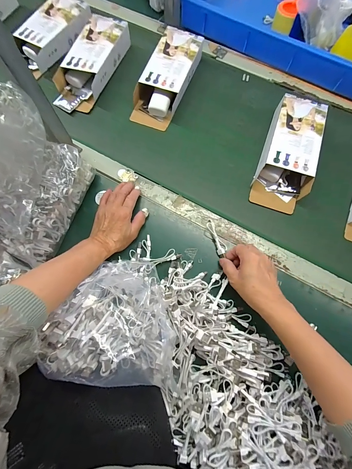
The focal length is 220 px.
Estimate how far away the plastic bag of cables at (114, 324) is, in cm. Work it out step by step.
Endpoints: (39, 334), (175, 334)
Real size ≈ 21.1 cm
Size in the image = 175 − 39 = 136 px
Distance from the camera = focal length × real size / size in the image = 220 × 21.1 / 136 = 34.1 cm
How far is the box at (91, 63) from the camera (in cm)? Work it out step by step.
Endpoints: (117, 19), (61, 109)
Real size ≈ 26.5 cm
Size in the image = √((117 − 61)² + (109 − 19)²) = 106 px
Distance from the camera = focal length × real size / size in the image = 220 × 26.5 / 106 = 55.0 cm
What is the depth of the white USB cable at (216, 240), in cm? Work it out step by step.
Endpoints: (209, 219), (224, 257)
Real size ≈ 7.8 cm
Size in the image = √((224 − 209)² + (257 − 219)²) = 41 px
Distance from the camera = focal length × real size / size in the image = 220 × 7.8 / 41 = 41.9 cm
